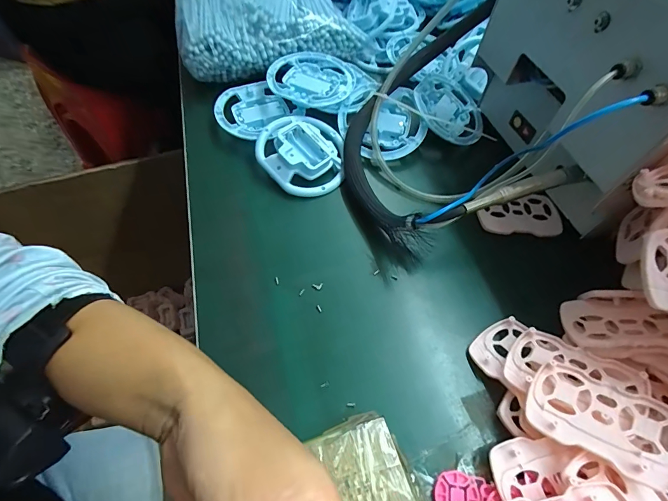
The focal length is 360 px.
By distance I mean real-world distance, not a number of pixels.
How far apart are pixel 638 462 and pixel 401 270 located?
0.21m

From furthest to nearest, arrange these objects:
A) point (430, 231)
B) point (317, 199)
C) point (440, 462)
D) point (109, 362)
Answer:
point (317, 199) > point (430, 231) > point (440, 462) > point (109, 362)

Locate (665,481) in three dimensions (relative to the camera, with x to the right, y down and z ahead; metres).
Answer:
(0.201, 0.140, 0.218)

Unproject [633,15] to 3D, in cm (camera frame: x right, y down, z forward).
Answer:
(20.4, -16.0, 24.5)

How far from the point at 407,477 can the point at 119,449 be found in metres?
0.27

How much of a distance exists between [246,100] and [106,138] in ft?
2.29

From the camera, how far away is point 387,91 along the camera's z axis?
1.410ft

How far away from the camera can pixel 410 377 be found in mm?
300

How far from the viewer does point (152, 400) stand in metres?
0.18

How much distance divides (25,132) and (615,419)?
6.175 ft

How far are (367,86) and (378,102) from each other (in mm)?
35

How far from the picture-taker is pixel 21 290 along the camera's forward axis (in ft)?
0.69

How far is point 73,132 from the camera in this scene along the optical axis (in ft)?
3.23

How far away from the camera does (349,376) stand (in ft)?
0.98

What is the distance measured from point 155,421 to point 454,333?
246 millimetres

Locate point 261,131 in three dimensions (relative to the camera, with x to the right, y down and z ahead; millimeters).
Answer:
(-84, -137, 416)

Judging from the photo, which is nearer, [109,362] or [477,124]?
[109,362]

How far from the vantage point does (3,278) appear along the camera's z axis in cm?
21.5

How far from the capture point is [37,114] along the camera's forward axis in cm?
139.1

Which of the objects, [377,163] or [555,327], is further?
[377,163]

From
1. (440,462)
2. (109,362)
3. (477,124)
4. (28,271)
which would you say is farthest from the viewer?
(477,124)

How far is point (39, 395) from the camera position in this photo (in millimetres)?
207

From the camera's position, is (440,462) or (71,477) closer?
(440,462)
